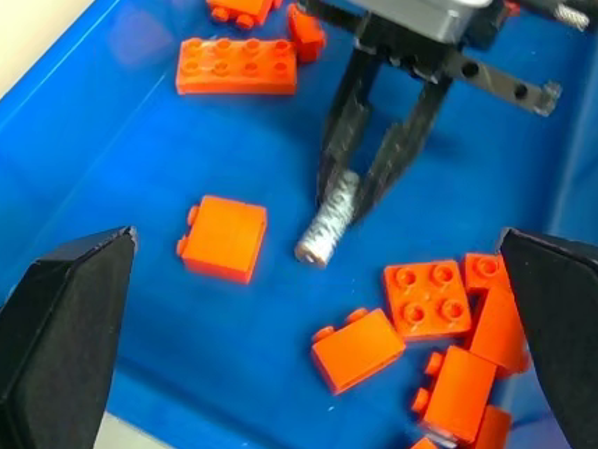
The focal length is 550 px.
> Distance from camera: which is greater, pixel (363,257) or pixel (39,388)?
pixel (363,257)
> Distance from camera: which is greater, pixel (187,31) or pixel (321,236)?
pixel (187,31)
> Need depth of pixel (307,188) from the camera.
24.9 centimetres
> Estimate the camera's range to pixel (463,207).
24.8 centimetres
